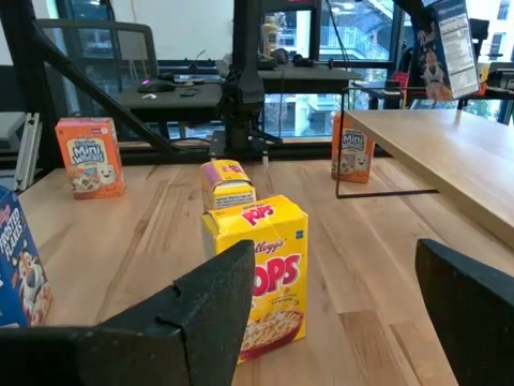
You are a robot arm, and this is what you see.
[request] Would cropping away the right half of the photo leave the part of the blue cereal box at pixel <3, 287> in it?
[reply] yes
[request] Of the two sideways gaps around the blue cereal box at pixel <3, 287>, is the gap to the left border the larger one?
[reply] no
